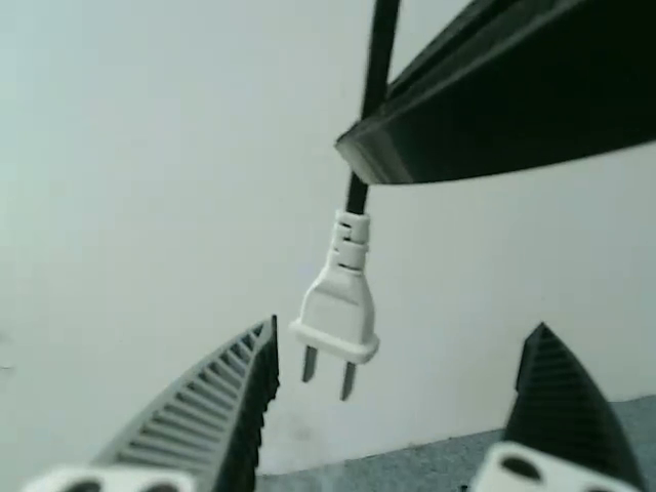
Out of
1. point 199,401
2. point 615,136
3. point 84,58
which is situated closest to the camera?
point 615,136

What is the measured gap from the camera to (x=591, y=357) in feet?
1.806

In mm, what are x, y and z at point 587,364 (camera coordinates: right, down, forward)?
(311, 139, 551)

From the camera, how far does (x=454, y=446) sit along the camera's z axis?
1.738 ft

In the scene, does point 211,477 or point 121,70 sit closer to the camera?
point 211,477

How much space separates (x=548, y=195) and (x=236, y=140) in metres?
0.359

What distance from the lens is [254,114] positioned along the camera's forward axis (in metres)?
0.504

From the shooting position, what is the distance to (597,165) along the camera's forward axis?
53.1cm

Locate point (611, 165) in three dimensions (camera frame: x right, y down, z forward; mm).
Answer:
(327, -93, 532)

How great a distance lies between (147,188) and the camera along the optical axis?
0.504 meters

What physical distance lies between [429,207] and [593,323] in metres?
0.241

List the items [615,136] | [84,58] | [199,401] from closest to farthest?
[615,136] → [199,401] → [84,58]

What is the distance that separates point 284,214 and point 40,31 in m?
0.321

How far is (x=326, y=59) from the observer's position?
504 millimetres

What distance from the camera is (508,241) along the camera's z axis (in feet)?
1.748

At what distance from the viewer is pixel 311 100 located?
506mm

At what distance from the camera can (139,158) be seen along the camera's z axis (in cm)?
50.2

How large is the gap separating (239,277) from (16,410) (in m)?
0.291

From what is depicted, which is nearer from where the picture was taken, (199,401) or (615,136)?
(615,136)

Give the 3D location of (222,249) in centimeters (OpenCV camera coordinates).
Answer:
(-11.5, 0.3, 51.4)

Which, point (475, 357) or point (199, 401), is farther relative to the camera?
point (475, 357)

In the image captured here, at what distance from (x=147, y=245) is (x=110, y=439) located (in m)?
0.225

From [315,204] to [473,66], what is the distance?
44.5cm
